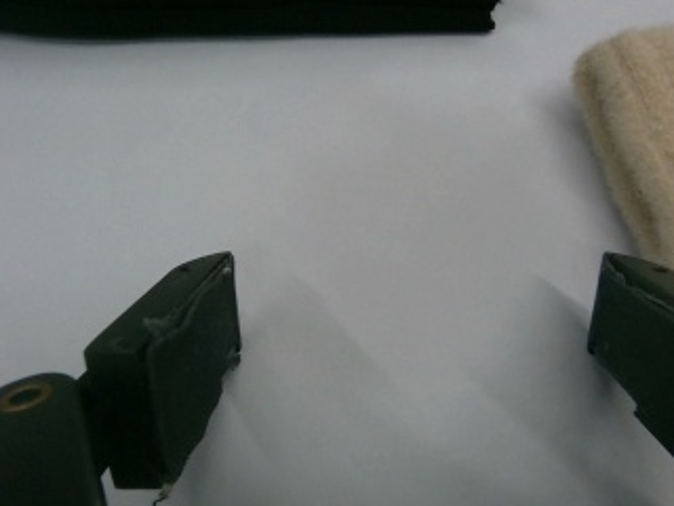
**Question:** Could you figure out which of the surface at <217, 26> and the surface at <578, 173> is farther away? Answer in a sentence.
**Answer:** That would be the surface at <217, 26>.

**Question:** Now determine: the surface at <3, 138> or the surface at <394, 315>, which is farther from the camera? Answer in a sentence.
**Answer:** The farther one is the surface at <3, 138>.

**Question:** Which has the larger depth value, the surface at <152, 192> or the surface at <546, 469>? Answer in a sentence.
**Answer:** I think the surface at <152, 192>.

